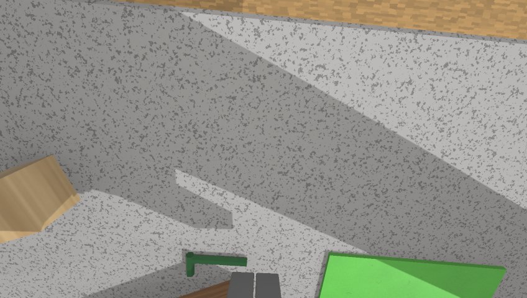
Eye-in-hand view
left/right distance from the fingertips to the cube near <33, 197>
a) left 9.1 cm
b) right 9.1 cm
a
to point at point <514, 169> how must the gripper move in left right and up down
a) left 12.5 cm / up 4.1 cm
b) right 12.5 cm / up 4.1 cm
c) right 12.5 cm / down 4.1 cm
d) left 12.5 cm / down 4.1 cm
b
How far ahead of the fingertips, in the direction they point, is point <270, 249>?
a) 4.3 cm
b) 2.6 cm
b
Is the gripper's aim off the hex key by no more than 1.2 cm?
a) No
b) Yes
a
